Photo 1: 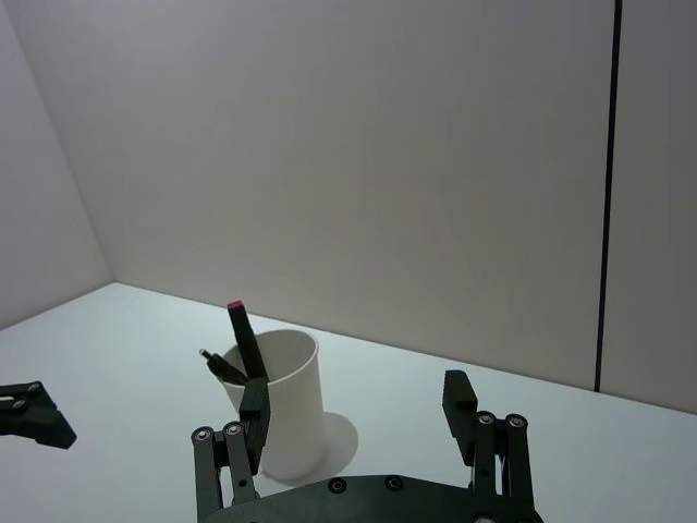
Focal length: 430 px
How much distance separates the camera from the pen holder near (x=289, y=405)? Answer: 34.1 centimeters
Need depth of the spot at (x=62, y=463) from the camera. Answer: 45.0 centimeters
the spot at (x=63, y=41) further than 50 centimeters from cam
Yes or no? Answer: Yes
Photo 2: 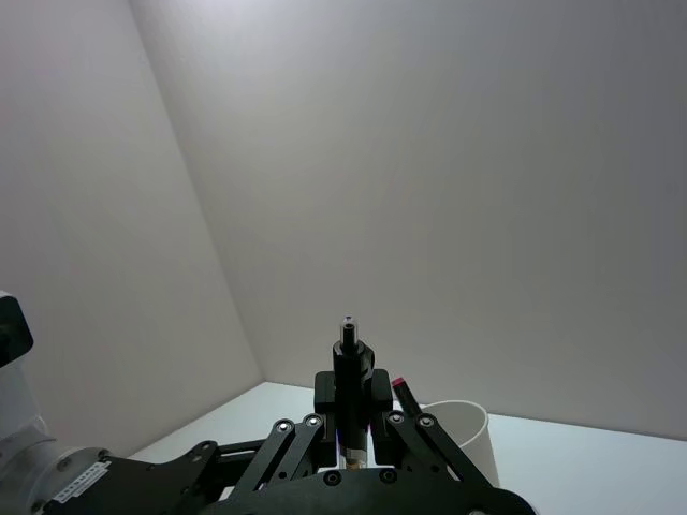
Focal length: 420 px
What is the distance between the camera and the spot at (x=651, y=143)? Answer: 36.2 centimeters
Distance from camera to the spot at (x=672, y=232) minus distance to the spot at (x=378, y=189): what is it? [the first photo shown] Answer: -14.1 centimeters
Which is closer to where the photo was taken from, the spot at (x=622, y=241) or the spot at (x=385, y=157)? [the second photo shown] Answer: The spot at (x=622, y=241)
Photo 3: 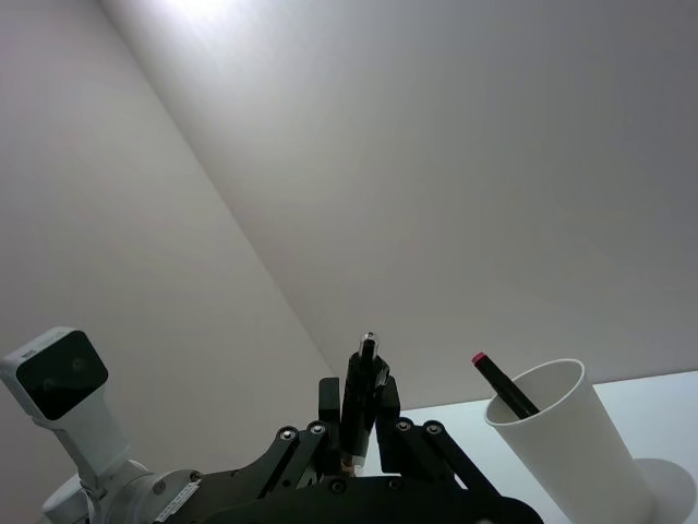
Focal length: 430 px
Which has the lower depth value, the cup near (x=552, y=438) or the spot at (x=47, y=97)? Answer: The cup near (x=552, y=438)
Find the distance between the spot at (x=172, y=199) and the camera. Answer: 96.8 centimeters
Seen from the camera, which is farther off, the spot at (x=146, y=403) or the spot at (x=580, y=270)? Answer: The spot at (x=146, y=403)
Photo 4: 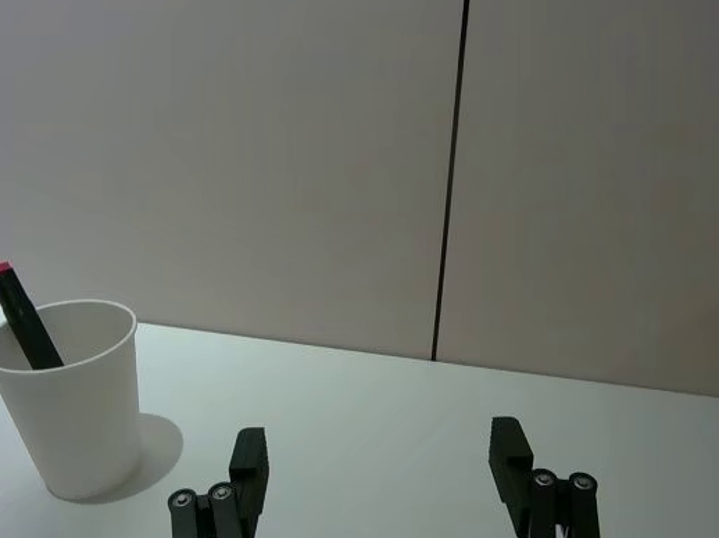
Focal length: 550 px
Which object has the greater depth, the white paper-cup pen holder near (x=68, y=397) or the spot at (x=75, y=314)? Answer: The spot at (x=75, y=314)
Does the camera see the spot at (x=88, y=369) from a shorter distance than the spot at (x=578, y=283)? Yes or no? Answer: Yes
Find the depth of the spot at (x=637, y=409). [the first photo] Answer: 38.7 centimeters
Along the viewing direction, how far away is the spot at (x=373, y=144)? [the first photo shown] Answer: 45.3 centimeters
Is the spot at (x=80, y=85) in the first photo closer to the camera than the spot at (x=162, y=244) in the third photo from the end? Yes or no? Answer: Yes
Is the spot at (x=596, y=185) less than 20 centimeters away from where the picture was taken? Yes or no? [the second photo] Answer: No
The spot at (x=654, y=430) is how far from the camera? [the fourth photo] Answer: 44.2 centimeters
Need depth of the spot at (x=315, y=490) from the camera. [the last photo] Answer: 38.0 centimeters
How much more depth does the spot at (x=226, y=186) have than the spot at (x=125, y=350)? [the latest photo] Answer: 16.0 centimeters
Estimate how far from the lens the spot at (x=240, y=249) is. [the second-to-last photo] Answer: 101.1 centimeters
